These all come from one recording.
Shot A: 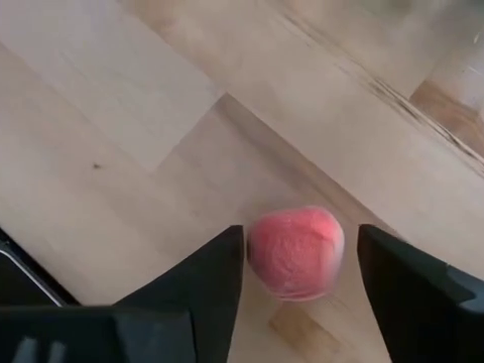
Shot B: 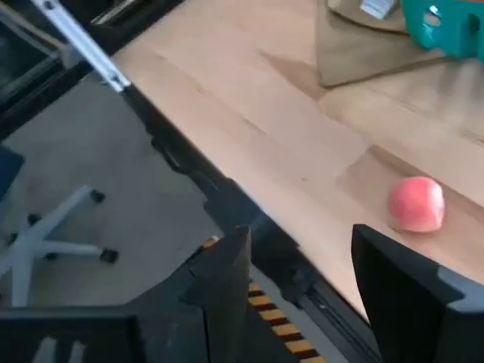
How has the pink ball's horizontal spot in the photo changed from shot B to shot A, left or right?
left
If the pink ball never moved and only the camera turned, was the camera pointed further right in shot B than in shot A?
no
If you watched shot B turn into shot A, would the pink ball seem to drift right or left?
left
